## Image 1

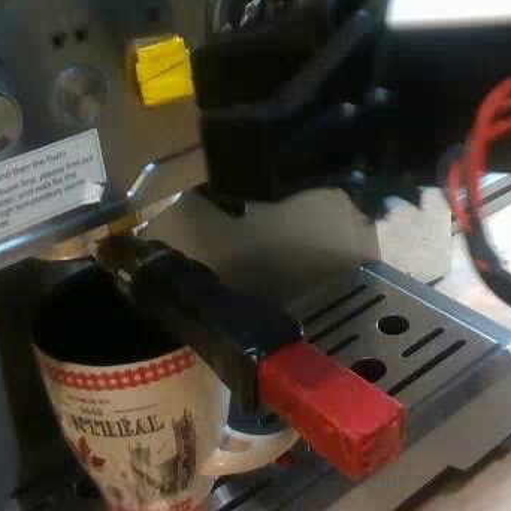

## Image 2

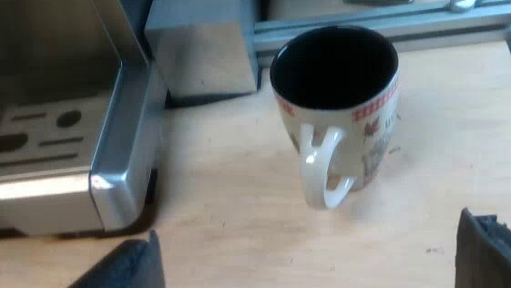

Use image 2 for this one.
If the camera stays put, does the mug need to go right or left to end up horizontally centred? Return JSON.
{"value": "left"}
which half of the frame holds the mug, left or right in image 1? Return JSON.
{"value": "left"}
